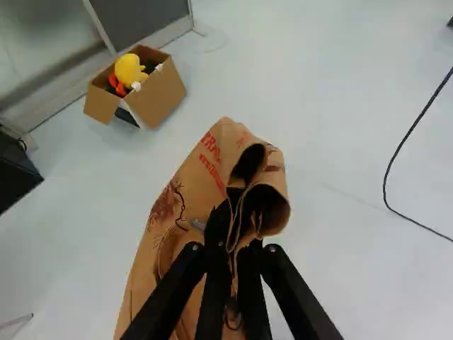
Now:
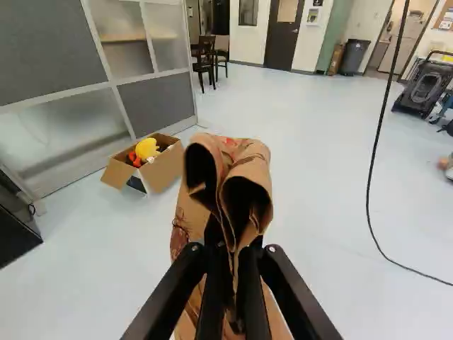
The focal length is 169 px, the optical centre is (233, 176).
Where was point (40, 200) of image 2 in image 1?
[28, 135]
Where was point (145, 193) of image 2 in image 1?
[138, 128]
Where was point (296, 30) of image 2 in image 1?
out of view
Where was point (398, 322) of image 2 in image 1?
[382, 265]
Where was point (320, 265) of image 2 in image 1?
[320, 210]
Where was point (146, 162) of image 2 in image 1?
[131, 89]
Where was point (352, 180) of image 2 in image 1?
[376, 120]
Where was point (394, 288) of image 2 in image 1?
[386, 236]
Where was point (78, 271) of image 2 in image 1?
[86, 208]
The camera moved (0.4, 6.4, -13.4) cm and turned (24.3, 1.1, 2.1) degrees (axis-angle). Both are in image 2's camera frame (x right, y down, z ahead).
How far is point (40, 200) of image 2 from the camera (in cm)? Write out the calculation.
Same point in image 1: (28, 135)
Lens distortion: too large to triangulate
Depth by eye ≈ 130.7 cm
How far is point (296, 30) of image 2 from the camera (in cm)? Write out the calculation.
Same point in image 1: out of view, so can't triangulate
Depth by eye ≈ 511.8 cm
